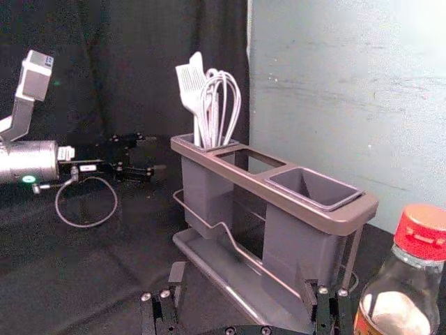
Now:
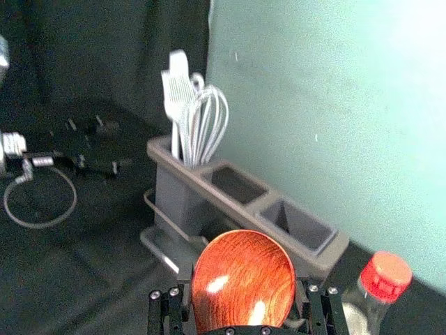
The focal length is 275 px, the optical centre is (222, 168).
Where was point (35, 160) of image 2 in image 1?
[81, 166]
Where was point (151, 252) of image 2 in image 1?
[183, 253]
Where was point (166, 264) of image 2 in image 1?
[197, 264]
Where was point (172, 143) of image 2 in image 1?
[194, 136]
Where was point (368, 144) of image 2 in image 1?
[432, 143]
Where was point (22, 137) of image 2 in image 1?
[73, 148]
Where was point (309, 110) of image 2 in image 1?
[356, 117]
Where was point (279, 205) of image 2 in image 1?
[299, 176]
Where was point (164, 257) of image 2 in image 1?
[196, 258]
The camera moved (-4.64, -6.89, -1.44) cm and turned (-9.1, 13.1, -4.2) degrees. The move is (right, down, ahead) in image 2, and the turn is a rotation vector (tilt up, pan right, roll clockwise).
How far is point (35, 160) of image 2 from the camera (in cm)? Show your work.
In image 1: (81, 166)
Lens distortion: small
Without the rotation = (81, 166) rotated by (9.1, -13.1, 4.2) degrees = (-12, 103)
Shift in y = 103 - 160 = -57 px
Pixels from centre = 103 - 168 = -65 px
Depth = (focal length * move down - pixels from centre * move ahead) / shift = (275 * (-6.89) - (-65) * (-1.44)) / (-57) = (-1894.75 - 93.6) / (-57) = -1988.35 / (-57) = 34.9 cm
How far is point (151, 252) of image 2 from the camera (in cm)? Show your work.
In image 1: (183, 253)
Lens distortion: small
Without the rotation = (183, 253) rotated by (9.1, -13.1, 4.2) degrees = (113, 205)
Shift in y = 205 - 252 = -47 px
Pixels from centre = 205 - 168 = 37 px
Depth = (focal length * move down - pixels from centre * move ahead) / shift = (275 * (-6.89) - 37 * (-1.44)) / (-47) = (-1894.75 - (-53.28)) / (-47) = -1841.47 / (-47) = 39.2 cm
